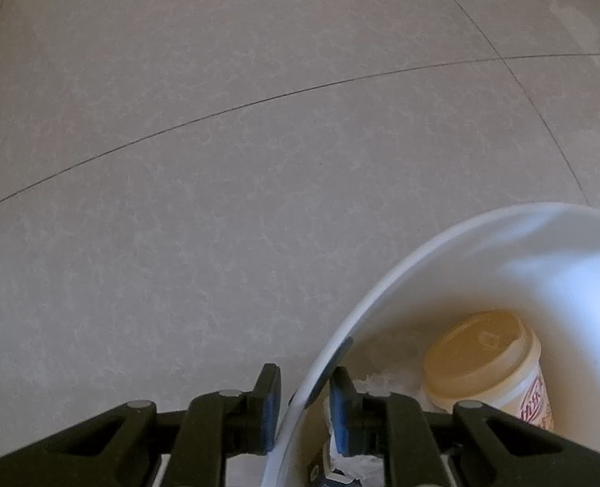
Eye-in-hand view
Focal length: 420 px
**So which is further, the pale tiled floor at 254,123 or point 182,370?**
Farther: the pale tiled floor at 254,123

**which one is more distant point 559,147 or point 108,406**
Point 559,147 is the farther one.

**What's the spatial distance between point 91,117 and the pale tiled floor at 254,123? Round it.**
My estimate is 19 centimeters.

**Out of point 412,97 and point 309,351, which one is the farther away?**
Point 412,97 is deeper.

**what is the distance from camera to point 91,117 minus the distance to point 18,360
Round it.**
Around 8 centimeters deeper.

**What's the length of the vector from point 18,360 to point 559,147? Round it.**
Looks like 63 centimeters.

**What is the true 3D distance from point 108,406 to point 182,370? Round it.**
Approximately 8 centimeters.

